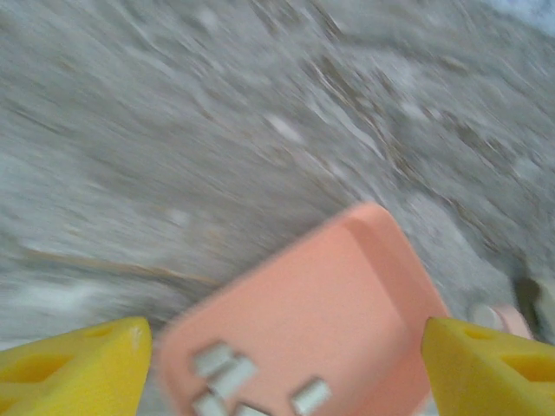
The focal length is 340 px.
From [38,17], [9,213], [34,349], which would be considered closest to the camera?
[34,349]

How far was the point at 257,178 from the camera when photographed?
26.0 centimetres

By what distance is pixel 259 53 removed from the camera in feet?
0.96

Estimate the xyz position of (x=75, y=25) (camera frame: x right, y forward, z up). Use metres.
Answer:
(-0.144, 0.236, 0.128)

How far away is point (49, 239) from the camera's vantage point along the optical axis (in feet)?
0.65

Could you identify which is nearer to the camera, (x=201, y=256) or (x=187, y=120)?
(x=201, y=256)

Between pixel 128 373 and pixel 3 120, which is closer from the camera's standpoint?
pixel 128 373

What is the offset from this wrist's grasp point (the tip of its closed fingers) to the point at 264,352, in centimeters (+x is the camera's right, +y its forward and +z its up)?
(-1.3, 13.5, -6.1)

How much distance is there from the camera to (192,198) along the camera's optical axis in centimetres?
23.7

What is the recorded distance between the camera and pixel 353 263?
273 millimetres

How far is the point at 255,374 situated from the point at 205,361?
3.4 centimetres

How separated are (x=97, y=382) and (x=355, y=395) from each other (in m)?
0.22

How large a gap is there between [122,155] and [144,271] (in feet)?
0.26

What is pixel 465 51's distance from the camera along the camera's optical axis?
42.2 centimetres

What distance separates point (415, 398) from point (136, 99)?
0.28 m

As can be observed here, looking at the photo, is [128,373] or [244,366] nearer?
[128,373]

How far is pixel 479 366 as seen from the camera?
0.07 m

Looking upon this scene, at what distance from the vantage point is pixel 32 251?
192 millimetres

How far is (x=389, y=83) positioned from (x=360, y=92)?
4.4 centimetres

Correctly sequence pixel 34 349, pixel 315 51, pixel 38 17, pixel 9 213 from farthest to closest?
pixel 315 51, pixel 38 17, pixel 9 213, pixel 34 349

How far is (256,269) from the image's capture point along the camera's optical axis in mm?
240

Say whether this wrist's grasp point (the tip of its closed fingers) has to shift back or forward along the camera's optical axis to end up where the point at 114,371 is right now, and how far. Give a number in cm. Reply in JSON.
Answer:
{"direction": "back", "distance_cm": 1.7}

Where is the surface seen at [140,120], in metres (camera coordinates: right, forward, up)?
(-0.098, 0.236, 0.061)

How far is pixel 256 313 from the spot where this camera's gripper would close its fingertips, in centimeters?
14.5

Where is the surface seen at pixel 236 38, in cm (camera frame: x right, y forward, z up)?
(-3.9, 28.8, 14.4)

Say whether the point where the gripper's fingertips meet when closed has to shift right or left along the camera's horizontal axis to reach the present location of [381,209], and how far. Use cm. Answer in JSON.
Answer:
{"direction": "right", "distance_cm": 7.1}

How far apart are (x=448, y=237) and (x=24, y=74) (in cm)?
36.1
